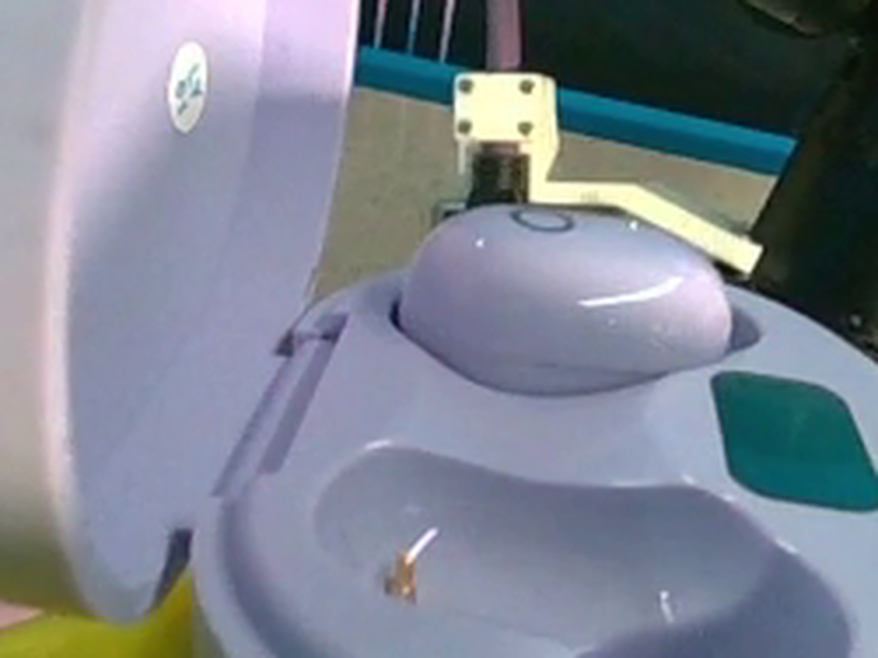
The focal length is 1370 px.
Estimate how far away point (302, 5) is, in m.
0.093
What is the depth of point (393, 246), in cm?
52.8
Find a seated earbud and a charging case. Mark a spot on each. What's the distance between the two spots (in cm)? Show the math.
Seated earbud: at (557, 309), depth ~ 7.9 cm
Charging case: at (585, 607), depth ~ 6.7 cm
Difference across the image ~ 1.3 cm
Depth difference = 7.9 - 6.7 = 1.2 cm
Straight-line distance = sqrt(difference across the image**2 + depth difference**2) = sqrt(1.3**2 + 1.2**2) = 1.8 cm
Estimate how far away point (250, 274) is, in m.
0.092
